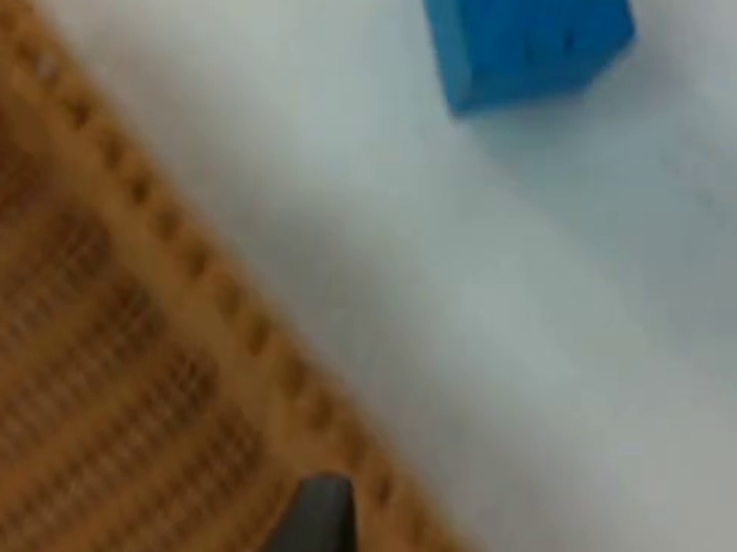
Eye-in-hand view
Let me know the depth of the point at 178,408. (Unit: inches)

11.4

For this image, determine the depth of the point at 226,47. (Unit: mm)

313

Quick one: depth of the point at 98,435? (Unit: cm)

28.6

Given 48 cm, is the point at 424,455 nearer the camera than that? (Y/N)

Y

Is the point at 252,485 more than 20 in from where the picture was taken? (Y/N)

N

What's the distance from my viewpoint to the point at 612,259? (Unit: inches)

12.5

